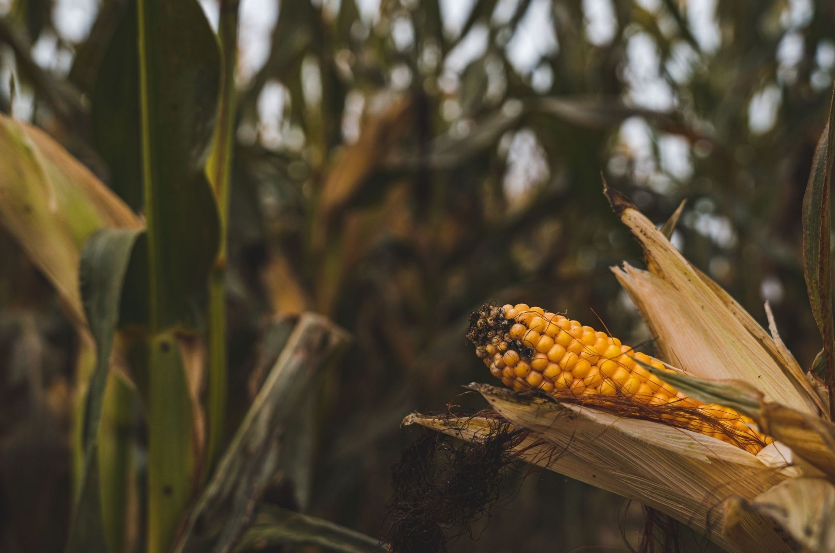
Operator: What is the Euclidean distance between point <176, 38> and the dried corn husk @ <705, 321>?
(a) 58 centimeters
(b) 102 centimeters
(c) 33 centimeters
(d) 177 centimeters
Robot: c
Operator: Looking at this photo, what's the depth of point <532, 321>?
(a) 24 centimeters
(b) 35 centimeters
Robot: b
Operator: How much distance separates the camera from the dried corn husk @ <705, 321>?
(a) 19 centimeters
(b) 13 centimeters
(c) 37 centimeters
(d) 26 centimeters
Robot: c
Operator: From the camera, how far is point <176, 38>?
(a) 27 centimeters
(b) 46 centimeters
Robot: b
Operator: What is the depth value of point <569, 370>?
(a) 4 centimeters
(b) 17 centimeters
(c) 35 centimeters
(d) 8 centimeters
Robot: c
Operator: Between point <532, 321> and point <569, 370>, how far is it?
(a) 5 centimeters
(b) 3 centimeters
Robot: b
Operator: Tell me the distance from the viewpoint to point <665, 409>.
(a) 85 centimeters
(b) 132 centimeters
(c) 35 centimeters
(d) 55 centimeters
Robot: c
